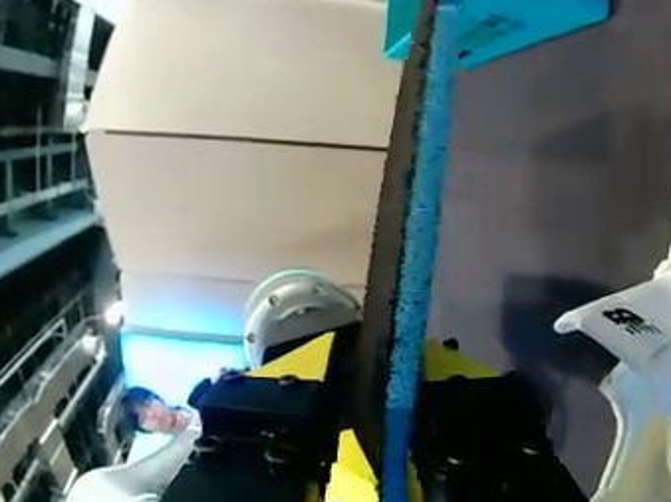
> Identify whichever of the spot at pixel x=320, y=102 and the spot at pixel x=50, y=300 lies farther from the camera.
the spot at pixel x=50, y=300
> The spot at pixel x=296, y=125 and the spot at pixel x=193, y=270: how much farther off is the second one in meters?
0.38 metres
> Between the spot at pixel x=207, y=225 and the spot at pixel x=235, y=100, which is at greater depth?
the spot at pixel x=207, y=225
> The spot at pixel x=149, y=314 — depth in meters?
1.97 metres
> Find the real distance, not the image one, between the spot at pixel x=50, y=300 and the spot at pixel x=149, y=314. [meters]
5.62 metres
